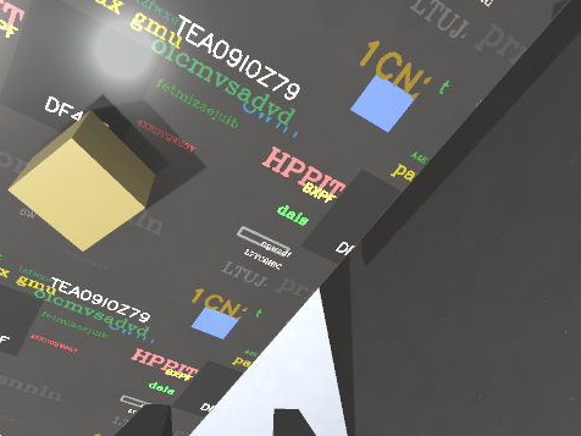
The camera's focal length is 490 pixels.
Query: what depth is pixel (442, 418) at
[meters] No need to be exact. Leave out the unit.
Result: 0.65
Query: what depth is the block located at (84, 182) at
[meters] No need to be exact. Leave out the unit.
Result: 0.25
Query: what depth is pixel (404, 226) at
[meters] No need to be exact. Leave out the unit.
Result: 0.90
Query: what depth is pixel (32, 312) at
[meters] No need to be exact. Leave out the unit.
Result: 0.34
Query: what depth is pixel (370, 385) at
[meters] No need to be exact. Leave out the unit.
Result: 0.79
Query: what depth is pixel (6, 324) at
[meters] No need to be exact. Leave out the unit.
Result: 0.35
